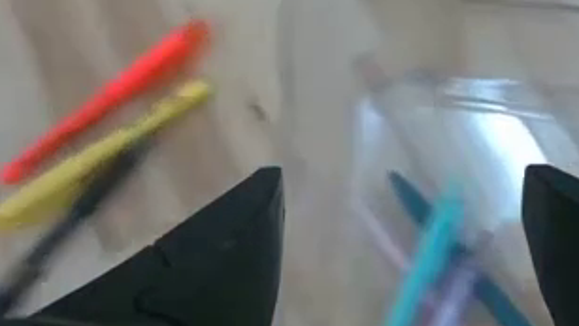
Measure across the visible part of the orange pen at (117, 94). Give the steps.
Physical size ≈ 13.6 cm
Endpoints: (2, 182), (206, 26)
Size in pixels = sqrt((206 - 2)^2 + (182 - 26)^2) = 257 px
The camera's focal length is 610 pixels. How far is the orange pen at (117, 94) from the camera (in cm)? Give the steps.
Depth = focal length * physical size / size in pixels = 610 * 13.6 / 257 = 32.3 cm
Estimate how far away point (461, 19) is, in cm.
30.9
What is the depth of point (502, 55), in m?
0.299
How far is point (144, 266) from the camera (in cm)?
6.8
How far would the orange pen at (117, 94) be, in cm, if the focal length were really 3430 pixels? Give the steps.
Depth = focal length * physical size / size in pixels = 3430 * 13.6 / 257 = 181.5 cm
